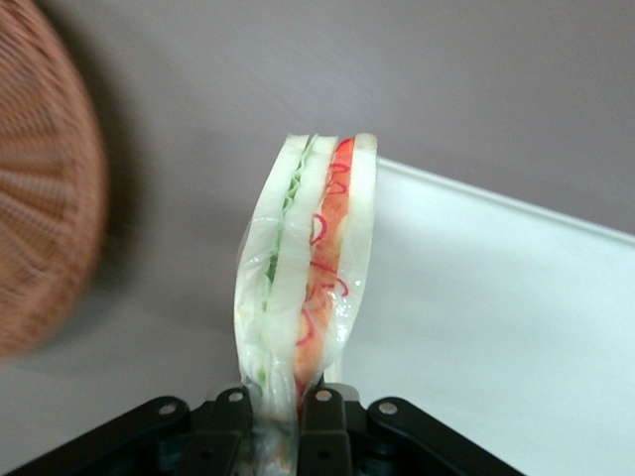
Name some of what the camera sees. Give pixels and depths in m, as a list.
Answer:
- sandwich (309,269): 0.136 m

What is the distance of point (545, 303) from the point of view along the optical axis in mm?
287

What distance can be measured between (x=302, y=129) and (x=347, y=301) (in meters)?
0.173

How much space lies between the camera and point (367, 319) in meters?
0.297

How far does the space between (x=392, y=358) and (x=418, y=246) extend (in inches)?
3.63

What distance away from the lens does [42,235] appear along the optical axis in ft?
0.927

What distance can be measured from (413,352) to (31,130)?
12.69 inches

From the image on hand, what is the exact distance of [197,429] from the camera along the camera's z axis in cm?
10.3

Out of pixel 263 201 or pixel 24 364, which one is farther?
pixel 24 364

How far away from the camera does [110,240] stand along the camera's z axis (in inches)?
11.60

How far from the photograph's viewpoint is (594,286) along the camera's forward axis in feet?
0.926

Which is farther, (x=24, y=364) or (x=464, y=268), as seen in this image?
(x=24, y=364)

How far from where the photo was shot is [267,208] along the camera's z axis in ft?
0.495

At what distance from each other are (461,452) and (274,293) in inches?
2.84

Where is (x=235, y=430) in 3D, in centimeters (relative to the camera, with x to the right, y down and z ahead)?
(-2.1, 4.7, 9.6)

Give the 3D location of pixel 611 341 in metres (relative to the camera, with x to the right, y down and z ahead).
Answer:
(0.221, 0.075, 0.290)

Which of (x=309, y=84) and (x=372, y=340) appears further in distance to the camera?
(x=372, y=340)

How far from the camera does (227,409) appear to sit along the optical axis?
0.363ft
